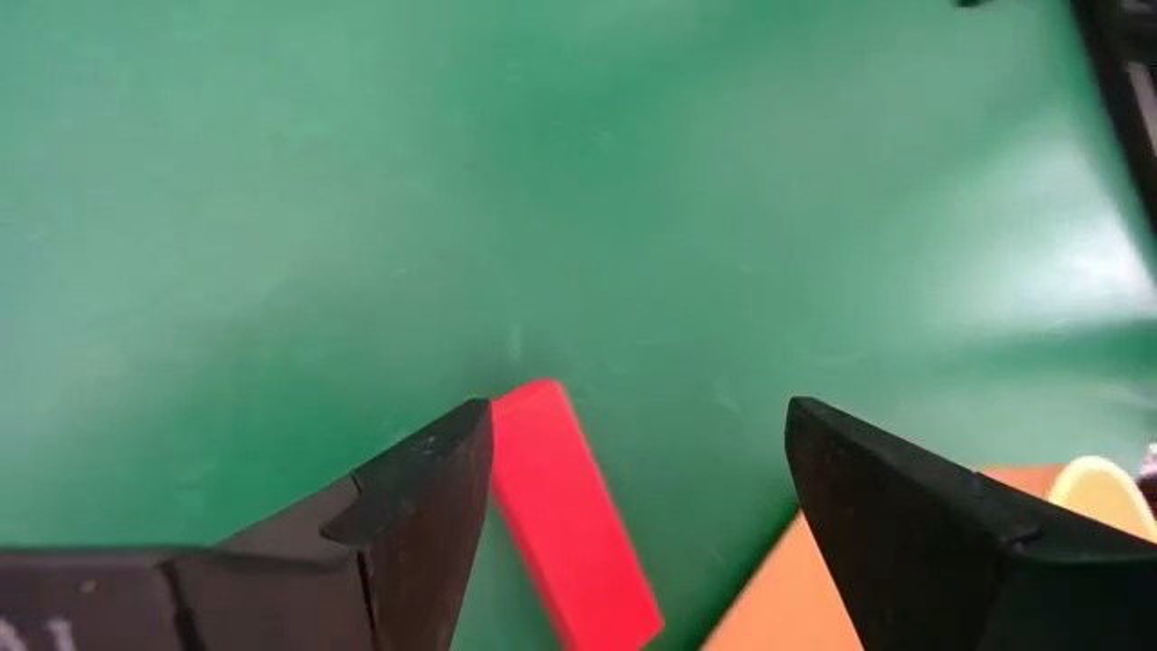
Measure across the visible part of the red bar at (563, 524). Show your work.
Physical size ≈ 2.6 cm
Endpoints: (517, 545), (612, 504)
Apparent size = sqrt((612 - 517)^2 + (545 - 504)^2) = 103 px
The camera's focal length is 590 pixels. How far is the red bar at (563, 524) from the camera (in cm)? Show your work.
Distance from the camera = focal length * physical size / apparent size = 590 * 2.6 / 103 = 14.9 cm
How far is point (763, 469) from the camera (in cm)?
19.0
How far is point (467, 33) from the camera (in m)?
0.151
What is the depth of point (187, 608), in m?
0.038
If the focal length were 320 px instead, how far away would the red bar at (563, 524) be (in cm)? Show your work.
Distance from the camera = focal length * physical size / apparent size = 320 * 2.6 / 103 = 8.1 cm
